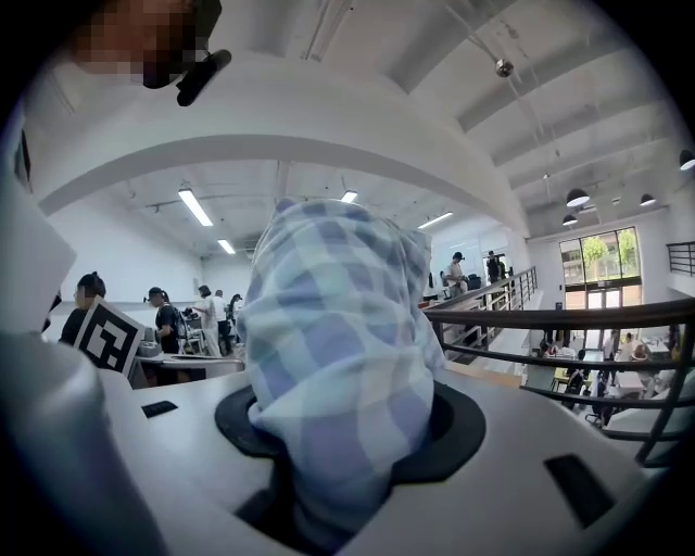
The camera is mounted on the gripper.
Q: What is the distance between the camera and the point at 365,149?
A: 0.928 m
Q: Say the depth of the point at 455,304.
A: 1.332 m
Q: If you measured straight from the point at 365,149 to the point at 456,315 with a ruler, what would you get?
A: 1.203 m
Q: Camera-to-point at 326,137 range?
A: 0.813 m
